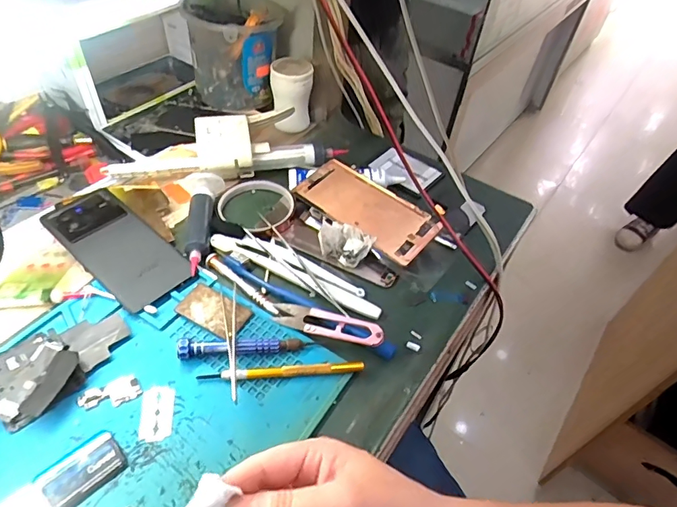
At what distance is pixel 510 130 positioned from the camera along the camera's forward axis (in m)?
2.29

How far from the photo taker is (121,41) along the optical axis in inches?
25.97

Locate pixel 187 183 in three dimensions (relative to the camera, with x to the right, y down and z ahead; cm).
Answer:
(-17.5, -8.1, 53.6)

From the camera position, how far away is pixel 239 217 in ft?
1.75

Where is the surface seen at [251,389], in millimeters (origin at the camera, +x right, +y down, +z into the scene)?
(-71, 111, 377)

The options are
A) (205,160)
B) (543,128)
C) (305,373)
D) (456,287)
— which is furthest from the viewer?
(543,128)

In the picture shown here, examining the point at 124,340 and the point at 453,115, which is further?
the point at 453,115

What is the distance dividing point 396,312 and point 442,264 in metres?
0.07

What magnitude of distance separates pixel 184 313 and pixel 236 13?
1.407ft

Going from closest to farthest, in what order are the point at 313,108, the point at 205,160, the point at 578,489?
the point at 205,160
the point at 313,108
the point at 578,489

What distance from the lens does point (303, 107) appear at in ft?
2.04

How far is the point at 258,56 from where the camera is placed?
0.58 meters

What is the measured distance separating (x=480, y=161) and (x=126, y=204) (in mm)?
1940

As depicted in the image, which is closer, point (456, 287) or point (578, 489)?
point (456, 287)

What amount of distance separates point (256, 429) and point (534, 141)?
91.36 inches

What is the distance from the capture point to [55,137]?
52.3cm

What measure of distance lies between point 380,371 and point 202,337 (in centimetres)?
15.9

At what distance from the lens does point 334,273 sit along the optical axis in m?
0.47

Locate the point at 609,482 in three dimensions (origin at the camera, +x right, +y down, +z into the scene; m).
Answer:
(0.626, 0.528, 1.066)

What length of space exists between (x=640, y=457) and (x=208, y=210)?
1002mm

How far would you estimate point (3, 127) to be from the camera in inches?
21.26

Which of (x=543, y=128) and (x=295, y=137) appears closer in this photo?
(x=295, y=137)

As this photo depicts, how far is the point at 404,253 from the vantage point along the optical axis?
1.534 ft
